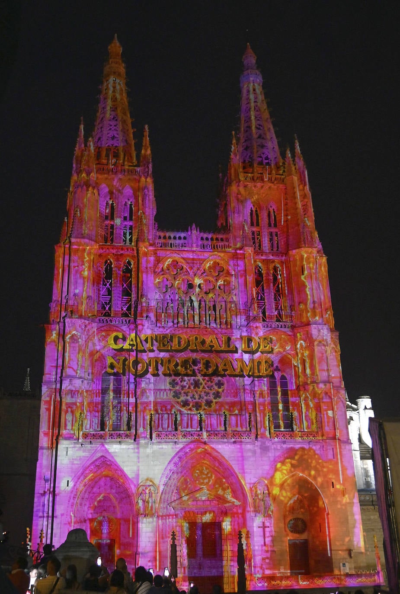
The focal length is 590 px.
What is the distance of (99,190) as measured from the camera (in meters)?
41.2

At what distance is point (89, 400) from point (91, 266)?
8536 mm

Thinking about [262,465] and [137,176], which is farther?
[137,176]

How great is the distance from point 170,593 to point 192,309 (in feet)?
96.5

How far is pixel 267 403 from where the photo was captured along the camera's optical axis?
35.3m

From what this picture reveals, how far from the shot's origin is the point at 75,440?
32.4 m

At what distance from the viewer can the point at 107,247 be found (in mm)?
38969

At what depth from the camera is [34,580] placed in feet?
32.5

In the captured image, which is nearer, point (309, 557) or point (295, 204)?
point (309, 557)

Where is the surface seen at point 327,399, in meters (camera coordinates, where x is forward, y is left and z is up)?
(35.38, -7.64, -6.17)

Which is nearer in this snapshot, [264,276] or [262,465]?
[262,465]

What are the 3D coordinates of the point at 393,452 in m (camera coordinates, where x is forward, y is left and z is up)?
(10.67, -3.51, -2.82)

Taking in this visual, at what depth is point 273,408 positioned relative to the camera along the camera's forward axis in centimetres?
3784

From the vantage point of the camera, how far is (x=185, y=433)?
33.5m

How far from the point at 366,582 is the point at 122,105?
37.1 metres

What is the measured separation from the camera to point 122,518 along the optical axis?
107 feet

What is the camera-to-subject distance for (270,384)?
1501 inches

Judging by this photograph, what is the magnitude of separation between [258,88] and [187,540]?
35901mm

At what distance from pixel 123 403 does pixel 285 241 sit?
52.6ft

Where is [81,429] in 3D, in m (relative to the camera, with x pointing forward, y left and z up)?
(32.78, 6.58, -7.41)

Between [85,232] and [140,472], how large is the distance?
1545 centimetres
